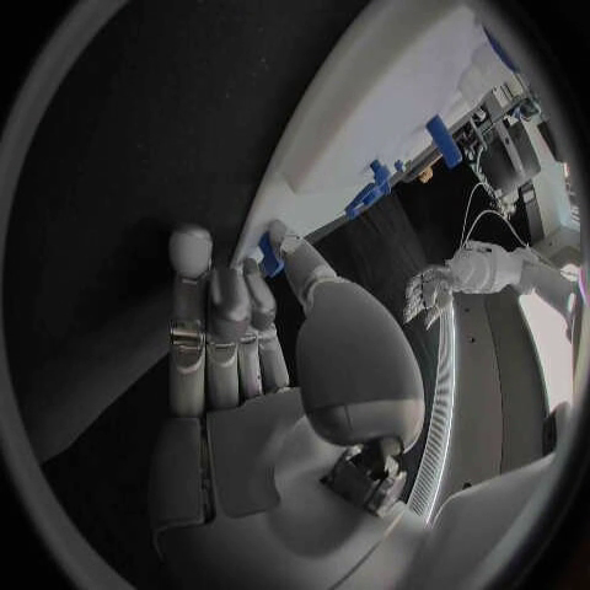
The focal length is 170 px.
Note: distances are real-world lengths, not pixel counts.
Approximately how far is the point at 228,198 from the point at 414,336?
5.505 ft

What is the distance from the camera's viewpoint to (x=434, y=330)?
154.6 cm

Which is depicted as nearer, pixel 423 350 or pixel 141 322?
pixel 141 322

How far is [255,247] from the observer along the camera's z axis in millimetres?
135

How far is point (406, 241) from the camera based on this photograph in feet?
5.48

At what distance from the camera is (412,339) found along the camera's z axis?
1.19 metres

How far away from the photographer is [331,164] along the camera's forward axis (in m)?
0.06

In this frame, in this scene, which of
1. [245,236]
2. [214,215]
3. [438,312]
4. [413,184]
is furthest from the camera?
[413,184]

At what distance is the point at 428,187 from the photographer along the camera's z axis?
177.3cm

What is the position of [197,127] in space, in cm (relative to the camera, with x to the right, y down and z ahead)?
(-2.7, -4.0, 3.5)

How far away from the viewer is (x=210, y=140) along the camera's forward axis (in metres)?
0.04

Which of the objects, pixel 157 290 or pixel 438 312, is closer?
pixel 157 290

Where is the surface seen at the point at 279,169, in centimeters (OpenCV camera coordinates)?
(-0.5, -4.6, 6.8)

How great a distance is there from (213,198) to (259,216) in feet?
0.12

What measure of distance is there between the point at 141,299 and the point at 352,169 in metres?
0.14

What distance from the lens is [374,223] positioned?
1.34m

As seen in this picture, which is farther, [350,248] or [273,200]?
[350,248]

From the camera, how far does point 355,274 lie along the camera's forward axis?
996mm

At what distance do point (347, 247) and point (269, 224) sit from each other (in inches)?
39.72

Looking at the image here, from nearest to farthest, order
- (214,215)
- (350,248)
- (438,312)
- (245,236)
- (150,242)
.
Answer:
(150,242)
(214,215)
(245,236)
(438,312)
(350,248)

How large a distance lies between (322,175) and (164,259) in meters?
0.09

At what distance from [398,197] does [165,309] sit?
2970 millimetres

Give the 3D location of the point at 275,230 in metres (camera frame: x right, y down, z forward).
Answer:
(-0.009, -0.035, 0.108)
